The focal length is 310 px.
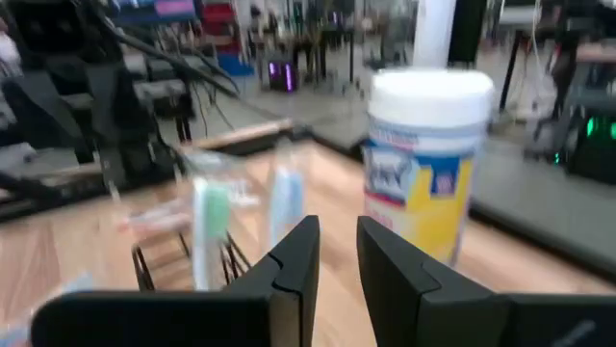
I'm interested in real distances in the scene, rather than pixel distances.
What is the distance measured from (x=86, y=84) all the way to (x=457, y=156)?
31.1 cm

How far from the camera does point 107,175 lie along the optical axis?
560 millimetres

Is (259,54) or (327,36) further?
(259,54)

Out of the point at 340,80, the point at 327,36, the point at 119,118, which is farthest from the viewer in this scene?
the point at 340,80

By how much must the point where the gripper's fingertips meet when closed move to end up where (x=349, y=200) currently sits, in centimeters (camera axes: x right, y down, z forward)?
(5.8, 2.4, 39.6)

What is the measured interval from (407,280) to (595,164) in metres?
3.136

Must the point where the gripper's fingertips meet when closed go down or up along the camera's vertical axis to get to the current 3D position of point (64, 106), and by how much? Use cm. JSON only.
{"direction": "up", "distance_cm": 6.8}

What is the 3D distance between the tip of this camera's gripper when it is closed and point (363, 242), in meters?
0.018

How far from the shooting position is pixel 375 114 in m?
0.280

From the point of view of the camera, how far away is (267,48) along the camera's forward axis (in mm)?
5256

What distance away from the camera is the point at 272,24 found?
5093 millimetres

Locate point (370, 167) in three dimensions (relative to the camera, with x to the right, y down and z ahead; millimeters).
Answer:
(61, -7, 306)

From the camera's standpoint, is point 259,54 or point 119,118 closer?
point 119,118

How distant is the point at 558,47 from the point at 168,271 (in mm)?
3659

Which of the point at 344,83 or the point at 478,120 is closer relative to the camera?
the point at 478,120

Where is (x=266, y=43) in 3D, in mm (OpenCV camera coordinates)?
(-696, -2187, 5228)

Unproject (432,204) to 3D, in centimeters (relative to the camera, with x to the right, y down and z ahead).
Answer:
(11.1, 2.7, 27.8)

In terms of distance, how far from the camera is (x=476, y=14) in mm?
5454

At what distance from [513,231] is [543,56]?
3.455 meters

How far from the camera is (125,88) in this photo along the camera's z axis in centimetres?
25.6

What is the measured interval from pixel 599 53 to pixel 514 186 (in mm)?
1156

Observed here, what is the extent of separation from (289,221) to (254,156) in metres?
0.525

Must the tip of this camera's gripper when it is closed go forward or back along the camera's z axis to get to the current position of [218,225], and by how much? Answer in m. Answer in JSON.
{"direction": "forward", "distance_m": 0.055}

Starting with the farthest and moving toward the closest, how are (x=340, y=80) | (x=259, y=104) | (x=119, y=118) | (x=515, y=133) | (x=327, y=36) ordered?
(x=340, y=80) → (x=327, y=36) → (x=259, y=104) → (x=515, y=133) → (x=119, y=118)

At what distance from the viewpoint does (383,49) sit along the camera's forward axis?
4.449 meters

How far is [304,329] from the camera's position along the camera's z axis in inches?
2.80

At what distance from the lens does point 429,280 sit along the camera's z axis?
6.2 centimetres
